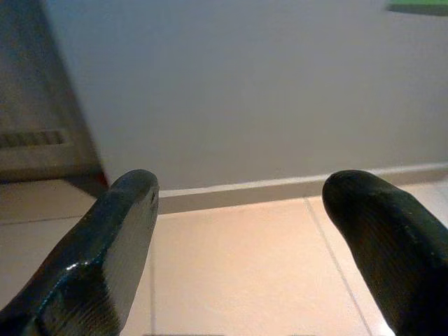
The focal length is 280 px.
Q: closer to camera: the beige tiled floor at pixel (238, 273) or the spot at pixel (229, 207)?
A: The beige tiled floor at pixel (238, 273).
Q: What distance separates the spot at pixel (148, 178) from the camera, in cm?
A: 9.5 cm.
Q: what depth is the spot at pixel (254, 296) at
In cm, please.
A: 78.0 cm.
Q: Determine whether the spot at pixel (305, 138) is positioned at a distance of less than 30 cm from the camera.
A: No.
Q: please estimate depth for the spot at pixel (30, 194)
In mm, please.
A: 929 mm.
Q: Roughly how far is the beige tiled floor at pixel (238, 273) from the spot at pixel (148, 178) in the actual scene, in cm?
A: 78.5 cm.
